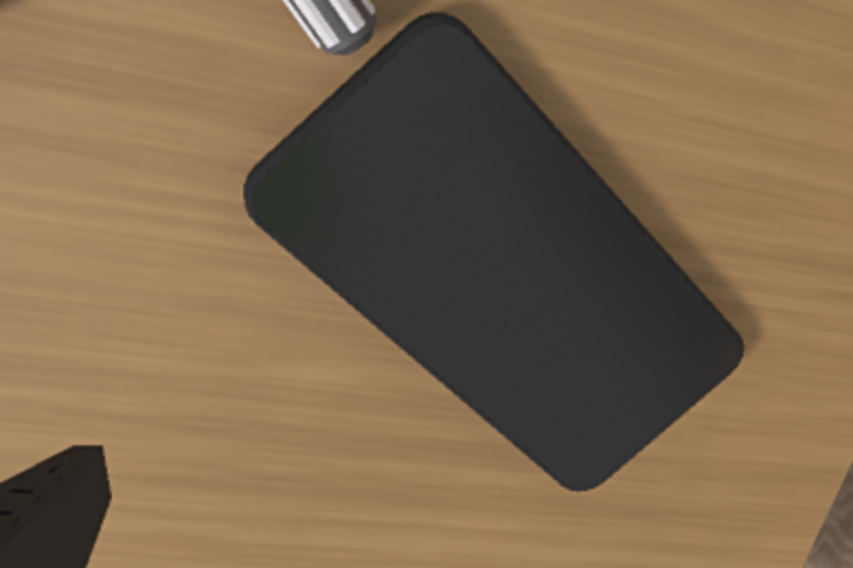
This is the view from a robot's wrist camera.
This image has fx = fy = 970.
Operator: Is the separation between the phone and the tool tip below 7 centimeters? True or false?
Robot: false
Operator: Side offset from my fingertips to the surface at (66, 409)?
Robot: 12 centimeters left
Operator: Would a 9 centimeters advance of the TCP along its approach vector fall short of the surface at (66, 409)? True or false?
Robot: true
